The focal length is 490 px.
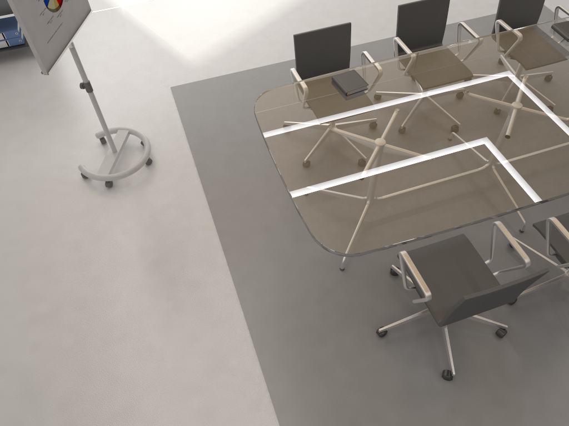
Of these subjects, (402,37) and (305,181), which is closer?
(305,181)

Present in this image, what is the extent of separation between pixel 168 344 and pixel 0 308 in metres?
1.09

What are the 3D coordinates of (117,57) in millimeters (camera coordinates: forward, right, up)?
(4575, -1550, 1447)

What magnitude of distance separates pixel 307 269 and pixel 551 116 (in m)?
1.71

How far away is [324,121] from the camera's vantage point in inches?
114

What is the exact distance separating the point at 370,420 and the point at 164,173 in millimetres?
2210

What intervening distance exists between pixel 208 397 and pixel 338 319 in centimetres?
85

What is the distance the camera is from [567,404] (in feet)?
8.44

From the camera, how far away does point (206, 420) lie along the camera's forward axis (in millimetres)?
2567

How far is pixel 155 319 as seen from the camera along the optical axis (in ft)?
9.61

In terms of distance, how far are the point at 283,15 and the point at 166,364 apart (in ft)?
12.0

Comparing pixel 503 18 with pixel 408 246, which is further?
pixel 503 18

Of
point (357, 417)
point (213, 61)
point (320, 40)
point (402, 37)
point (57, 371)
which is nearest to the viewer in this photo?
point (357, 417)

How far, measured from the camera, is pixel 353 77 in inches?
122

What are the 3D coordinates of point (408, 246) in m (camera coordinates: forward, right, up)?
(3.20, 0.80, -0.22)

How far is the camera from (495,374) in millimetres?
2676

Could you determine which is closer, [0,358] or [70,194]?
[0,358]

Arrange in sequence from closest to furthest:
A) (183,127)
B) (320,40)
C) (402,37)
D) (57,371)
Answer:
(57,371) → (320,40) → (402,37) → (183,127)

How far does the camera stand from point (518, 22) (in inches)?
152

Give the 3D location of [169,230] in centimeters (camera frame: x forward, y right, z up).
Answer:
(333, -78, -12)

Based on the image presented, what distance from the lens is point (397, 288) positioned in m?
3.01

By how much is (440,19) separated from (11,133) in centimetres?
348

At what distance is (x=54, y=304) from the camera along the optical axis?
3005 millimetres
